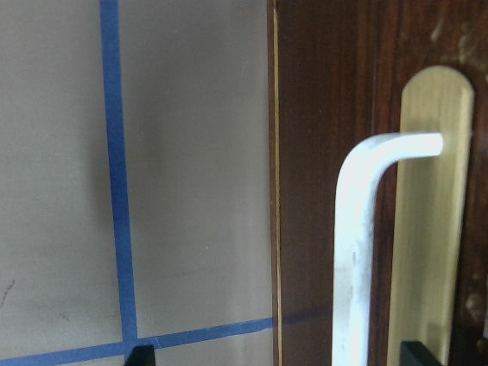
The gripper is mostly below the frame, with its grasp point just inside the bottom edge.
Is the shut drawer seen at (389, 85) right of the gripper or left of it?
Right, I think.
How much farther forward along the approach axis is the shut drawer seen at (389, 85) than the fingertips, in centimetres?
Approximately 0.7cm.
